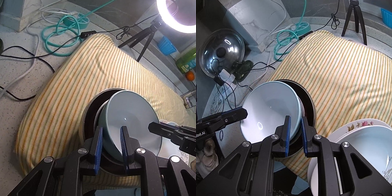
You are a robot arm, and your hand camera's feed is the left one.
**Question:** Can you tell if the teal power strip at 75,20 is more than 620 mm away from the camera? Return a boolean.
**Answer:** false

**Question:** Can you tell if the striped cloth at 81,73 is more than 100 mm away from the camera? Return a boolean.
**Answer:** true

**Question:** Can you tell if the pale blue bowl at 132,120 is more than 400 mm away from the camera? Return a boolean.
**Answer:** false

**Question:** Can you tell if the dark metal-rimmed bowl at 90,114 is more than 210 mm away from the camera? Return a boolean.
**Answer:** false

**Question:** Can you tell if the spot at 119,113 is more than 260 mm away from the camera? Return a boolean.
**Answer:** false

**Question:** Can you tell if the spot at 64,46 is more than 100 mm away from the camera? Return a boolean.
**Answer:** true

